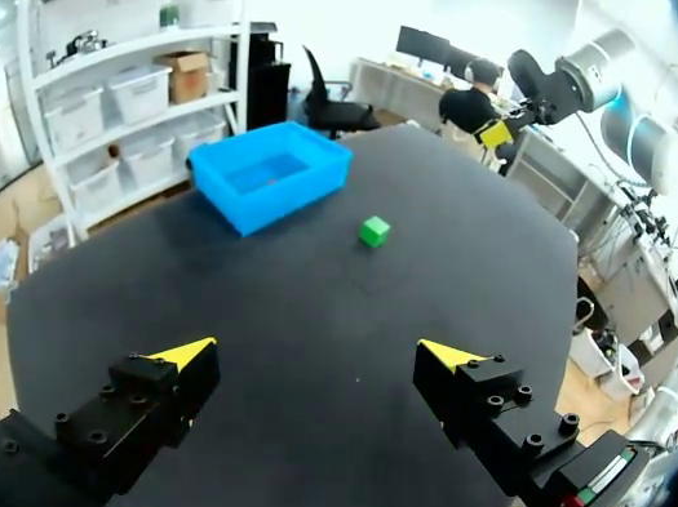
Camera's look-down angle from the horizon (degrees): 47 degrees
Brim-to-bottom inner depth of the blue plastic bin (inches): 2.7 inches
